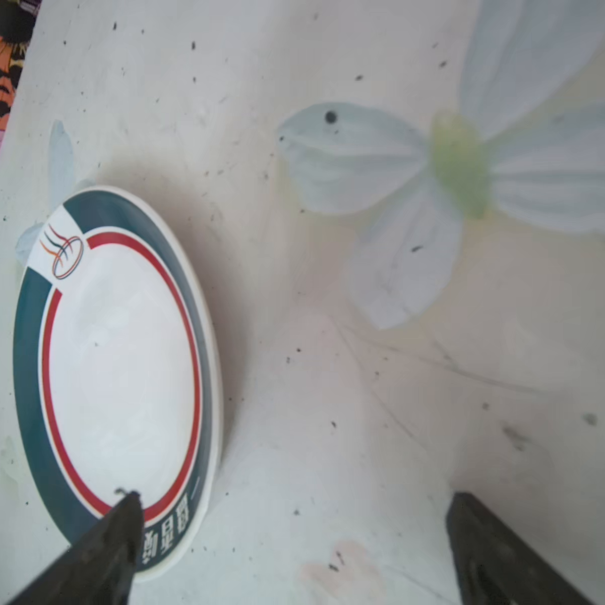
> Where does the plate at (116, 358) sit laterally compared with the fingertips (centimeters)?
9.5 cm to the left
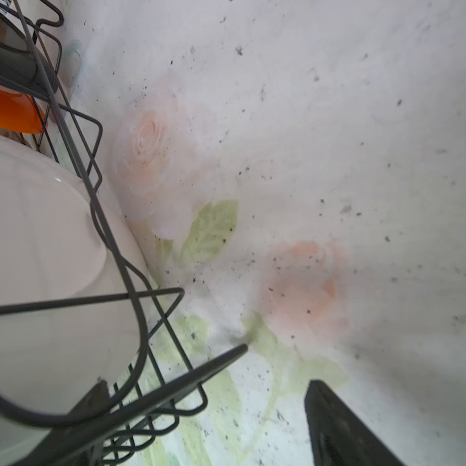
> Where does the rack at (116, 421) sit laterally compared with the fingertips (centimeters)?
2.5 cm to the left
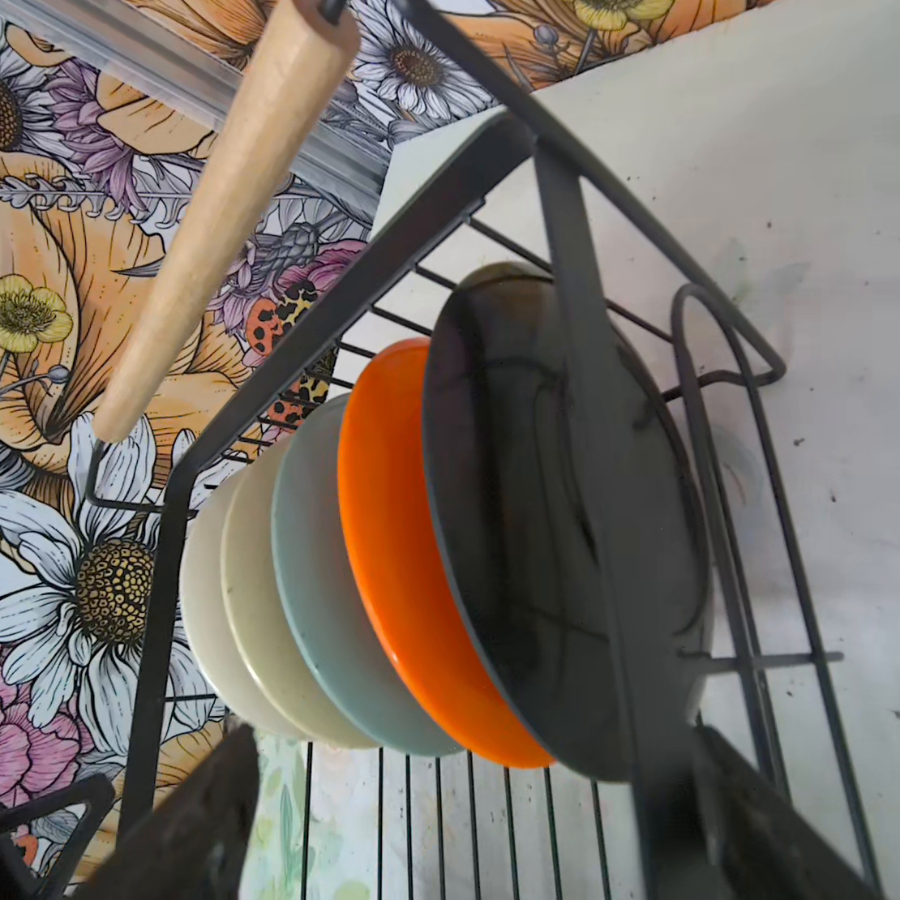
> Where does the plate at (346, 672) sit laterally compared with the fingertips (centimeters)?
3.7 cm to the left
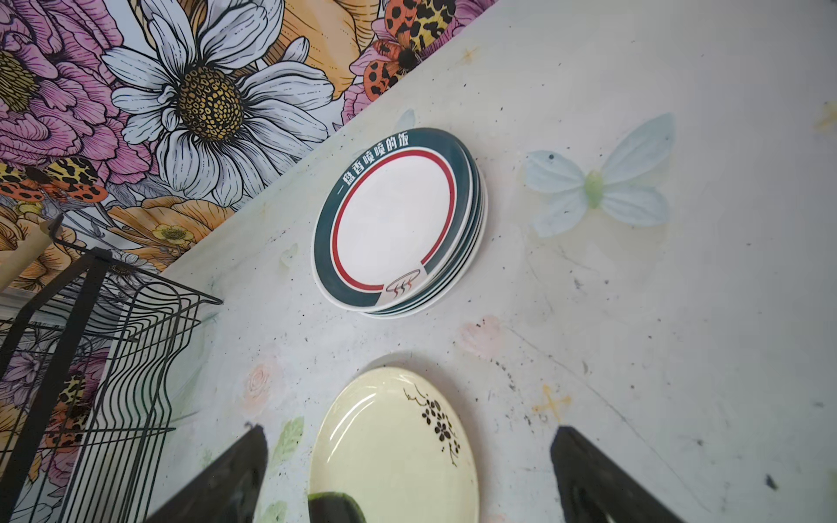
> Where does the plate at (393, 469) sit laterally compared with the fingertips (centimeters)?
1.1 cm to the left
